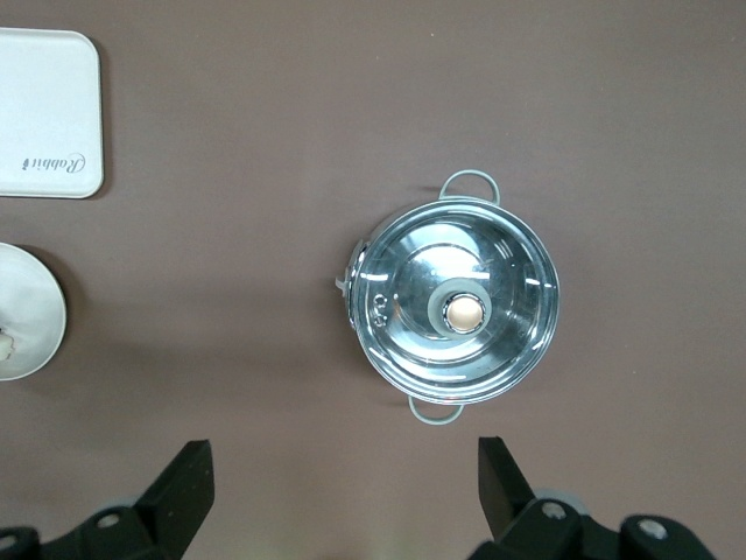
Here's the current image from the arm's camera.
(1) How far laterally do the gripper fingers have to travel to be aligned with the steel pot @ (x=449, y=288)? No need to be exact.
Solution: right 9 cm
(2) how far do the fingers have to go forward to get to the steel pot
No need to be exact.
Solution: roughly 32 cm
